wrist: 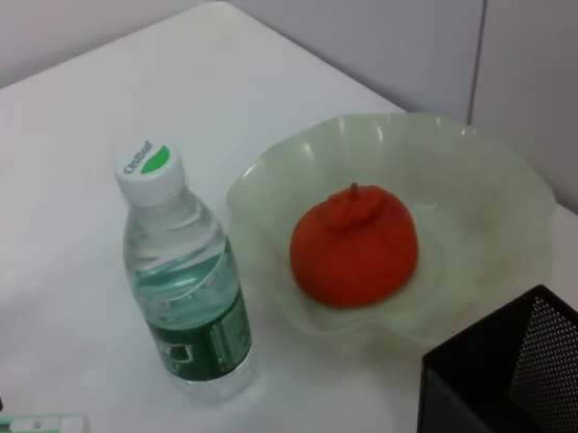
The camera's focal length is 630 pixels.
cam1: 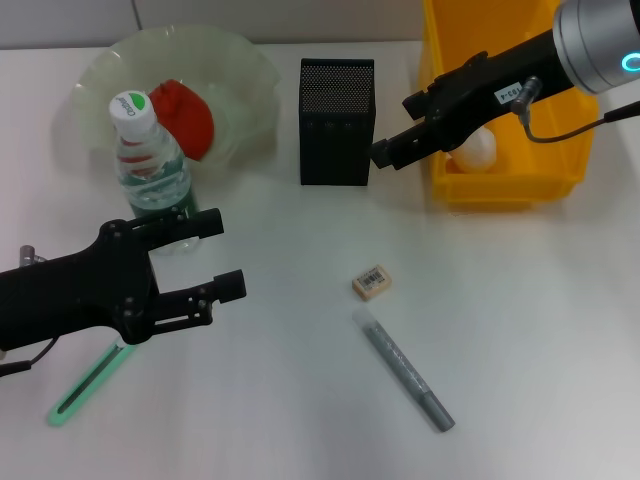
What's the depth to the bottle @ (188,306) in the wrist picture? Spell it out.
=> Thirty-four centimetres
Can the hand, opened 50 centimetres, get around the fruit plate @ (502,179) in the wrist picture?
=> Yes
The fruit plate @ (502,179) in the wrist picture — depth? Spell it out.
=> Forty-five centimetres
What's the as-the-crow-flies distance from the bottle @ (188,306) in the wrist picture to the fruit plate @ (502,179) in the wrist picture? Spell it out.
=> Twenty-five centimetres
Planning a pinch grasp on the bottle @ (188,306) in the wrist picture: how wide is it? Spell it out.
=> Six centimetres
